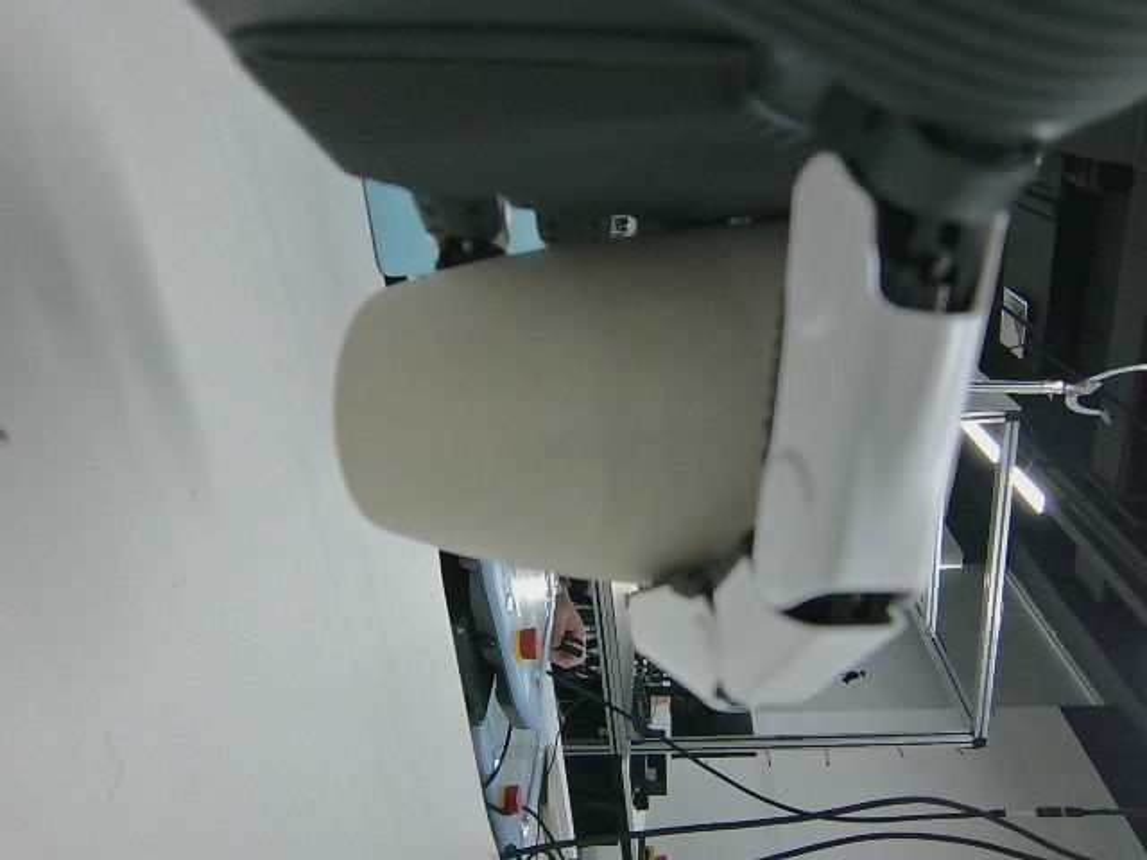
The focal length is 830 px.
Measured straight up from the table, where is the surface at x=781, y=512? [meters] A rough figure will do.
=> It's 0.19 m up.
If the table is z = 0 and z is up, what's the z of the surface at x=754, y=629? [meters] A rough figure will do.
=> Its height is 0.19 m.
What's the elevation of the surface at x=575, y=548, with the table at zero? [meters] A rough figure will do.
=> Its height is 0.17 m.
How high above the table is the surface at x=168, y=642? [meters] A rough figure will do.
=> Its height is 0.00 m.
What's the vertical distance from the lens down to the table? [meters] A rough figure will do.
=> The camera is at 0.18 m.
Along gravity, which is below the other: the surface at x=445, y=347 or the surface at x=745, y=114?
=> The surface at x=445, y=347 is lower.
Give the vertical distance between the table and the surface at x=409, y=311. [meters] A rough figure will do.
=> Its height is 0.14 m.
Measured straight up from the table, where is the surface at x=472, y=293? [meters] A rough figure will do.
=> It's 0.15 m up.
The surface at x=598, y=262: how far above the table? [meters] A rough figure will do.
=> It's 0.17 m up.
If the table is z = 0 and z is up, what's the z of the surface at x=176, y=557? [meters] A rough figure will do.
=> Its height is 0.00 m.
